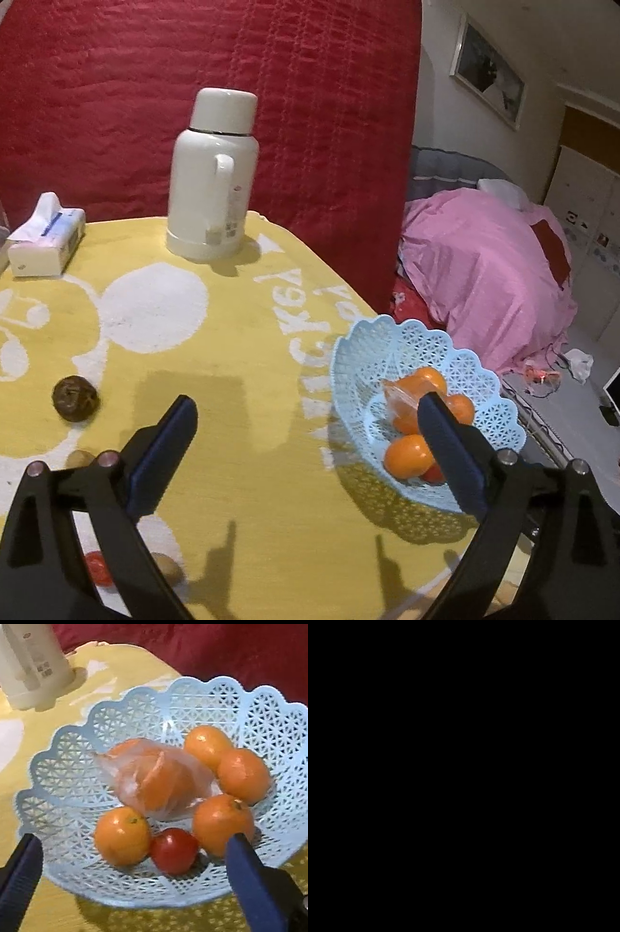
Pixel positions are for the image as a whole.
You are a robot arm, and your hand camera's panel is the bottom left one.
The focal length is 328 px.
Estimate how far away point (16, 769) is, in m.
0.371
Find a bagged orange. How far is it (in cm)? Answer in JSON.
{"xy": [162, 780], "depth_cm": 20.0}
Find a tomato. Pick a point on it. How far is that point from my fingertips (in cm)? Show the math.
Where the fingertips would meet: at (133, 846), depth ≈ 12.9 cm
Tomato: at (173, 850), depth ≈ 18.8 cm
Forward = object depth − fingertip depth = 18.8 − 12.9 = 5.9 cm
Right of the fingertips ≈ 2.4 cm
Down from the fingertips ≈ 2.0 cm
Straight-line distance = √(forward² + right² + down²) = √(5.9² + 2.4² + 2.0²) = 6.7 cm
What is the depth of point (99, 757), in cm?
23.5
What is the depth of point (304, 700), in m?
1.078
